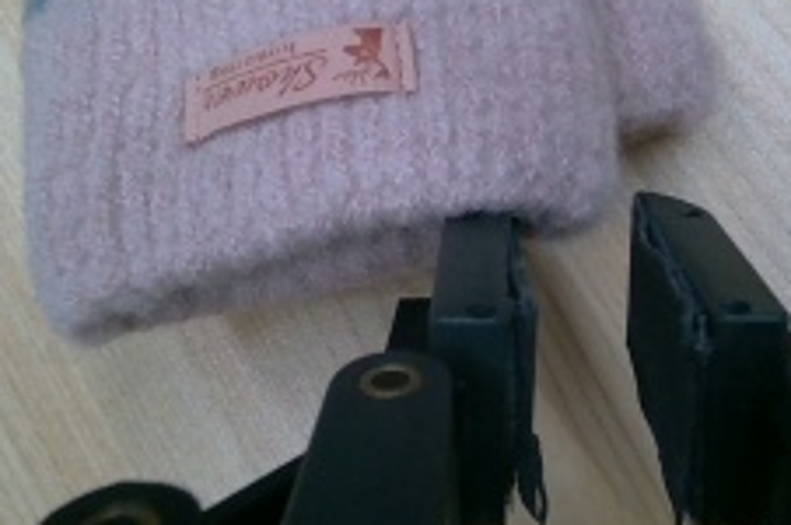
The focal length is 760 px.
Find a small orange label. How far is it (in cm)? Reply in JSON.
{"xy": [344, 61], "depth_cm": 8.8}
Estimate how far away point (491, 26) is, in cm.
9.4
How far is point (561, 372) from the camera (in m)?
0.126
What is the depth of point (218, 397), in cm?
12.7
